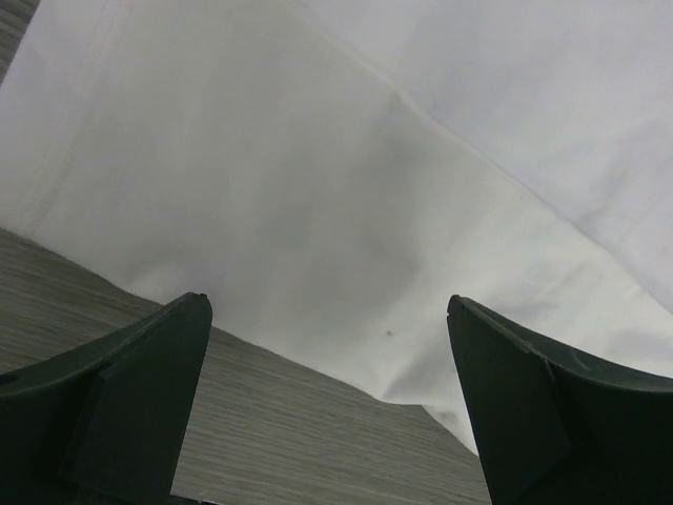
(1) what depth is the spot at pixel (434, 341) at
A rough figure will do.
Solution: approx. 19 cm
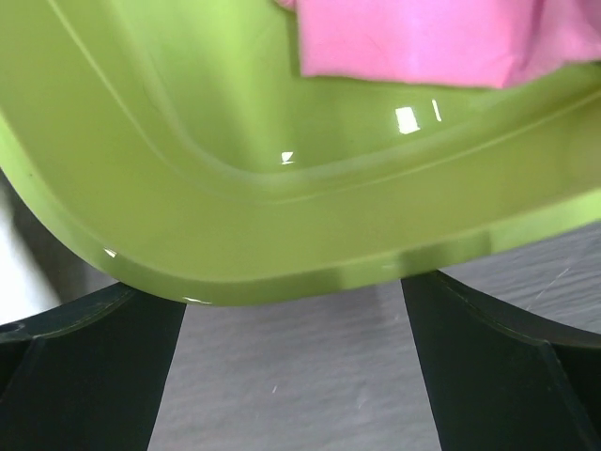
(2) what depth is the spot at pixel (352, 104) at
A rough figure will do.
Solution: approx. 16 cm
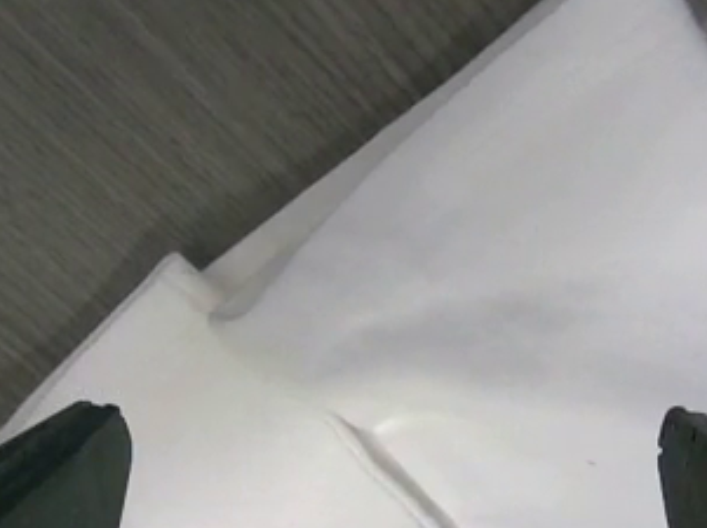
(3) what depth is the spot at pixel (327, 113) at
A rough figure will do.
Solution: approx. 22 cm
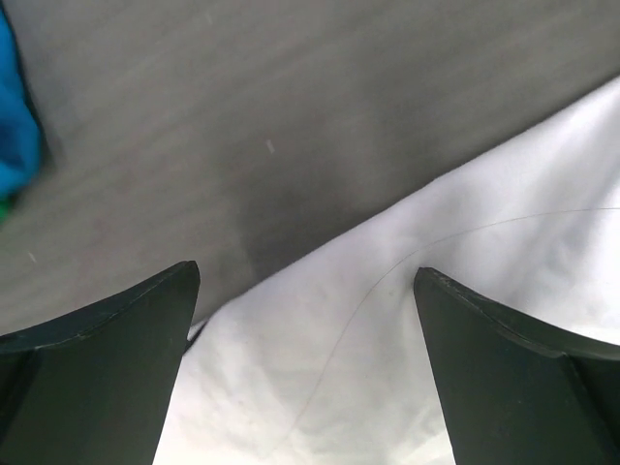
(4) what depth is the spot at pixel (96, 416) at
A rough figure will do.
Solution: approx. 8 cm
